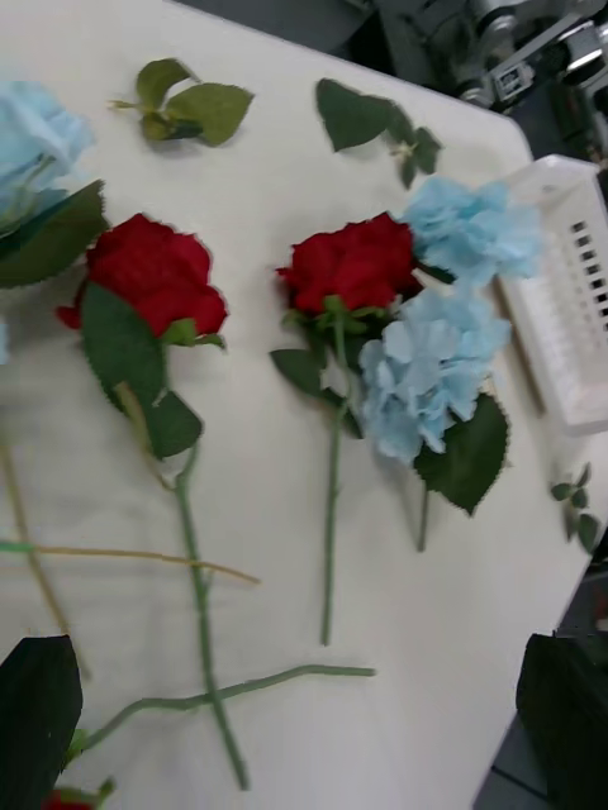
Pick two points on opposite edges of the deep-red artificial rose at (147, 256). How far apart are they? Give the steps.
Physical size ≈ 5.2 cm
Edges: (141, 315), (151, 220)
Apparent size = √((151 − 141)² + (315 − 220)²) = 96 px
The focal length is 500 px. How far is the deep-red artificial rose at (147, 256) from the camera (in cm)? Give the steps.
Depth = focal length × physical size / apparent size = 500 × 5.2 / 96 = 27.1 cm
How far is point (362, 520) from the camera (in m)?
0.41
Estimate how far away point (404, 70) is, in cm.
200.3
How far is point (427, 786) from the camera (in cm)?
39.8
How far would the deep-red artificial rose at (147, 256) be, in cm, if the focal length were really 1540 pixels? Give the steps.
Depth = focal length × physical size / apparent size = 1540 × 5.2 / 96 = 83.4 cm
